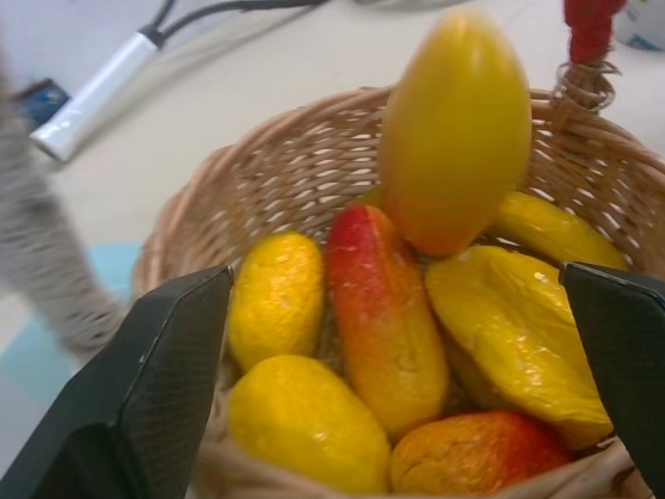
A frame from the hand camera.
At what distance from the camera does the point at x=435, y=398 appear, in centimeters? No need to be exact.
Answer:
18
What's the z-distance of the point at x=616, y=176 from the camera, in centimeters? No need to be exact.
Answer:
20
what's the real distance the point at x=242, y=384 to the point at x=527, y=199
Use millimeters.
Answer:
155
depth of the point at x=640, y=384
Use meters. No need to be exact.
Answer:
0.07
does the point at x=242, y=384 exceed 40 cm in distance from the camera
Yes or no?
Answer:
no
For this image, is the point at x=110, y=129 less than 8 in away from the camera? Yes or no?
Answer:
no
